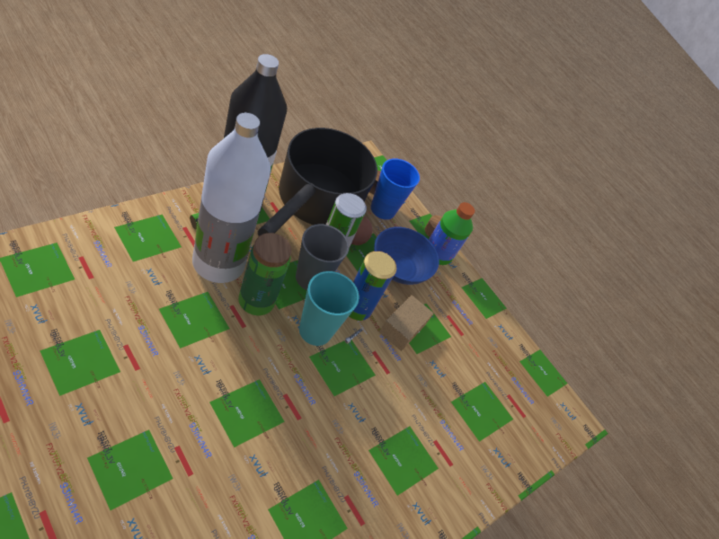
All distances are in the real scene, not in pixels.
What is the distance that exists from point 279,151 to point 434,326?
145.7 cm

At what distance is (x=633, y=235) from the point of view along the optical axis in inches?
107.42

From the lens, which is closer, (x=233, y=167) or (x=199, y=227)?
(x=233, y=167)

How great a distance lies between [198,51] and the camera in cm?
258.8

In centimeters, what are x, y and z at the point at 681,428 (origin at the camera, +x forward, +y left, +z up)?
(216.6, -111.6, -54.9)

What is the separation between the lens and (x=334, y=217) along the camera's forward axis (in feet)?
3.415

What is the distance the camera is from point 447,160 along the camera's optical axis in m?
2.653

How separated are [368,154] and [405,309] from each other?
0.321 metres

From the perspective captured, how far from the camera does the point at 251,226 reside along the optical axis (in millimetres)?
943

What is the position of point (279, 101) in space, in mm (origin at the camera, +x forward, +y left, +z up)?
(943, 121, 254)

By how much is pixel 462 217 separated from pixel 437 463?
0.426 m

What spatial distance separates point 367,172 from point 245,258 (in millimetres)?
322

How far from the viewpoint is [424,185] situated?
2.515 meters

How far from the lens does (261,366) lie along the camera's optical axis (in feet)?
3.155

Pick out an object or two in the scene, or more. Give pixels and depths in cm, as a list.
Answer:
- jar (264,273): 91.6 cm
- bottle (452,232): 112.9 cm
- pot (324,169): 125.5 cm
- cup (331,299): 100.6 cm

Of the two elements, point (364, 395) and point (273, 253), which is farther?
point (364, 395)

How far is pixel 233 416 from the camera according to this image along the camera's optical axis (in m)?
0.901
